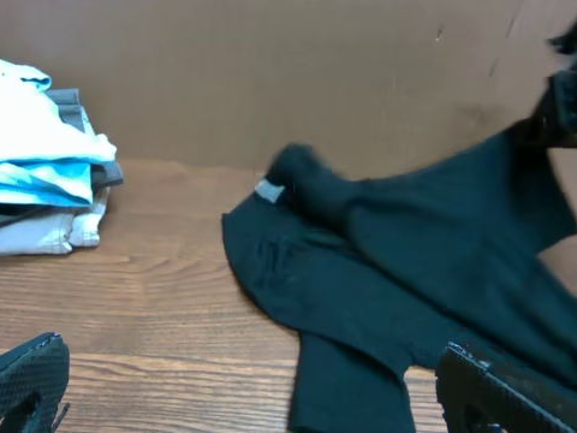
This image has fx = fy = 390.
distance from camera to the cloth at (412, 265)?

42.2 centimetres

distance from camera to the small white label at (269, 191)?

50.0 centimetres

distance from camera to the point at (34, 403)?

7.8 centimetres

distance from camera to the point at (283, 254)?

41.4 centimetres

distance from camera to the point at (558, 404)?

6.7 centimetres

